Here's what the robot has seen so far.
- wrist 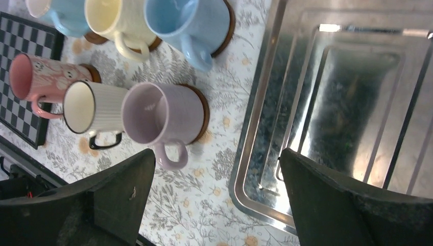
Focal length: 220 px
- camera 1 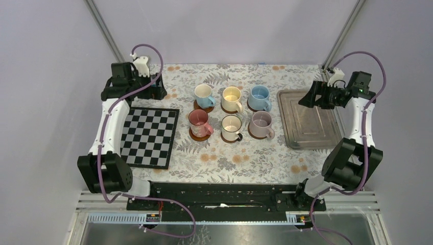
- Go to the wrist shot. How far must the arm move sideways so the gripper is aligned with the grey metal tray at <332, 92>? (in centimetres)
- With respect to the gripper tips, the lateral displacement of the grey metal tray at <332, 92> is 15.2 cm right.
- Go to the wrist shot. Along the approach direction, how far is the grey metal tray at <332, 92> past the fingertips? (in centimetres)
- Ignoring sideways offset, the grey metal tray at <332, 92> is ahead of the fingertips along the tool axis by 14.0 cm.
